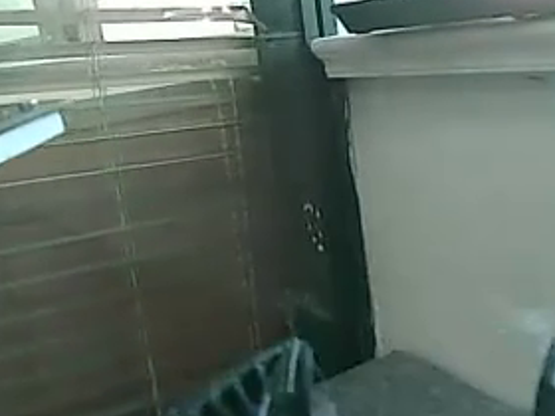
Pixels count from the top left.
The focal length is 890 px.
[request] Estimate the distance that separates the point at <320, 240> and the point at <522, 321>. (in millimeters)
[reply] 203
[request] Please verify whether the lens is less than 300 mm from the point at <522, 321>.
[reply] no
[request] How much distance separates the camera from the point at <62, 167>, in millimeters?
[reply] 663
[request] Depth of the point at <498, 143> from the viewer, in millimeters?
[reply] 589
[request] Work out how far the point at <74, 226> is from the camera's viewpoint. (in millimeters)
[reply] 671
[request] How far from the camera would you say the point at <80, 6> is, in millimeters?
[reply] 664
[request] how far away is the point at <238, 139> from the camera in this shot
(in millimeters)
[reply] 729
